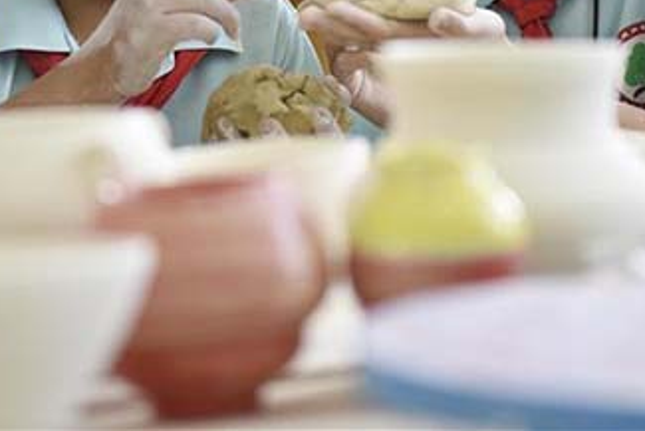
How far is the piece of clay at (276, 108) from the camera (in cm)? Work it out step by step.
Endpoints: (205, 109), (348, 100)
True size ≈ 10.1 cm
Apparent size = sqrt((348 - 205)^2 + (109 - 100)^2) = 143 px
Focal length ≈ 2970 px
Distance from the camera = focal length * true size / apparent size = 2970 * 10.1 / 143 = 209.8 cm
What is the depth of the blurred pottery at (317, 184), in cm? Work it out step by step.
Endpoints: (174, 163), (369, 163)
True size ≈ 9.4 cm
Apparent size = 369 - 174 = 195 px
Distance from the camera = focal length * true size / apparent size = 2970 * 9.4 / 195 = 143.2 cm
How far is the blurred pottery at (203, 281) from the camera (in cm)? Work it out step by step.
Endpoints: (213, 175), (213, 417)
True size ≈ 10.3 cm
Apparent size = 417 - 175 = 242 px
Distance from the camera = focal length * true size / apparent size = 2970 * 10.3 / 242 = 126.4 cm
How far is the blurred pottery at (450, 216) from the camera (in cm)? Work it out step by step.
Endpoints: (349, 225), (529, 226)
True size ≈ 8.0 cm
Apparent size = sqrt((529 - 349)^2 + (226 - 225)^2) = 180 px
Distance from the camera = focal length * true size / apparent size = 2970 * 8.0 / 180 = 132.0 cm
